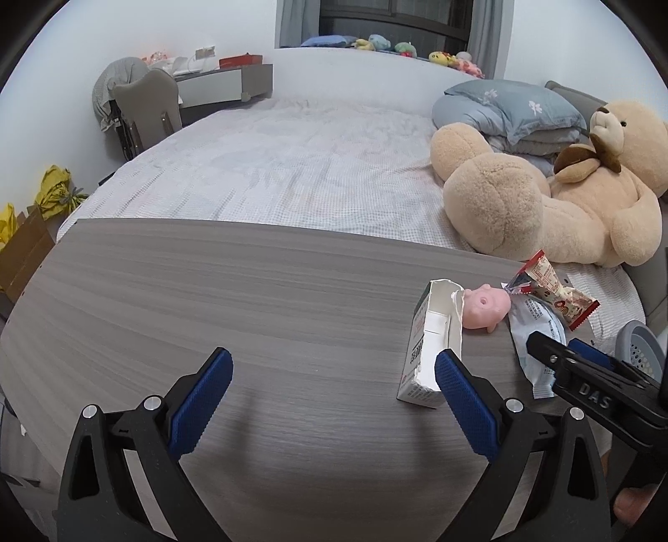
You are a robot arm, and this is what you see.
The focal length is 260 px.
(1) How far does the camera sit from point [224, 207]? Roughly is fine.
Solution: 447 mm, roughly.
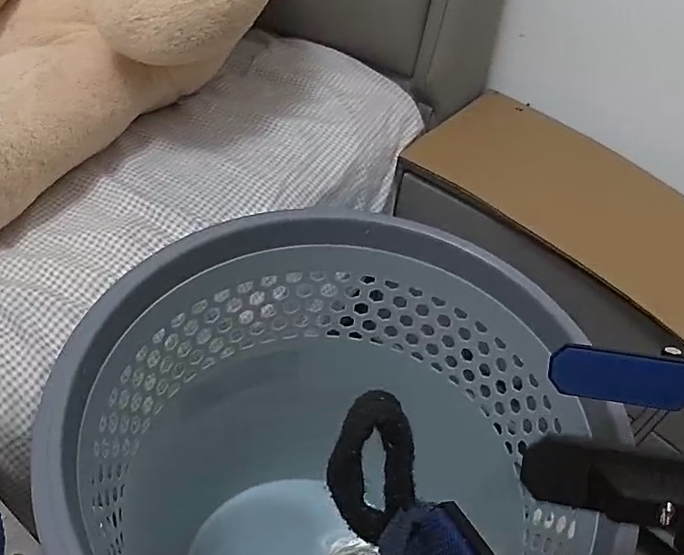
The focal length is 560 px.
(2) How far does the camera sit from point [123, 293]? Roughly is fine.
Solution: 246 mm, roughly.
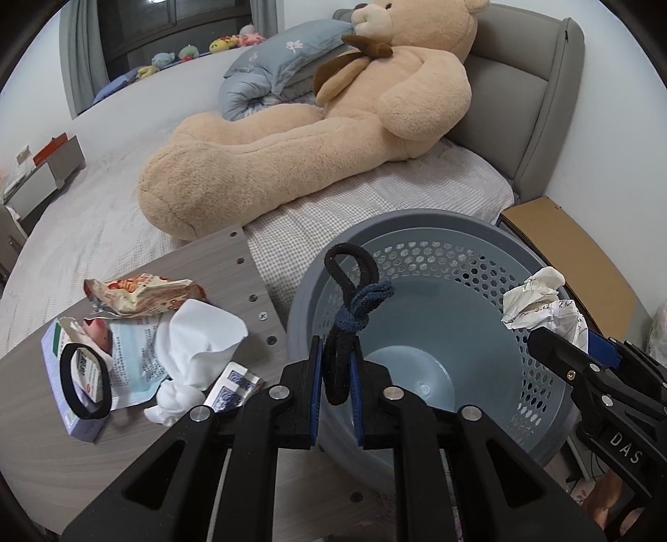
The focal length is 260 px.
(3) How far does the camera sit from point [290, 480]? Roughly is fine.
Solution: 128 mm, roughly.
